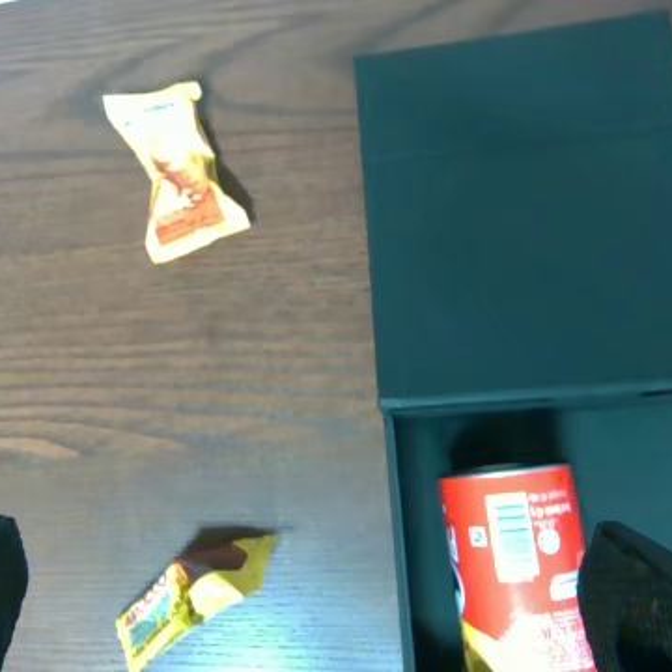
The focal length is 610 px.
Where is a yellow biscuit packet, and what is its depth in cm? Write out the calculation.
Pixel: (195, 215)
Opposite edges: (151, 94), (201, 245)
Size in pixels = √((201 - 151)² + (245 - 94)²) = 159 px
True size ≈ 10.7 cm
Distance from the camera = focal length · true size / size in pixels = 610 · 10.7 / 159 = 41.1 cm
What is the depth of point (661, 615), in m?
0.07
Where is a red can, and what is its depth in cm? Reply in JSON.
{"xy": [510, 504], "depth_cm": 28.0}
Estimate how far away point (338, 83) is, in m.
0.41
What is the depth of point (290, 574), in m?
0.36
